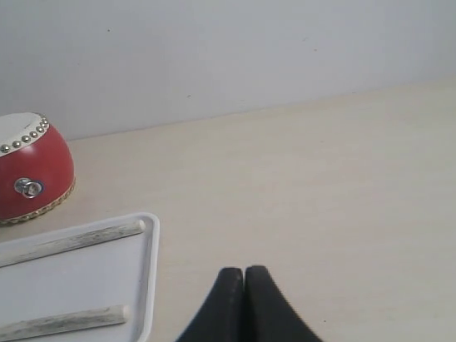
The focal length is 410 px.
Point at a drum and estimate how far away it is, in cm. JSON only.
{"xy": [22, 169], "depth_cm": 47.8}
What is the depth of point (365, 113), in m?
0.59
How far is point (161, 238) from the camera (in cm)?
43.7
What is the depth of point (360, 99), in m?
0.63
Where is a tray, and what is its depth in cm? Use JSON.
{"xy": [149, 275], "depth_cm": 38.0}
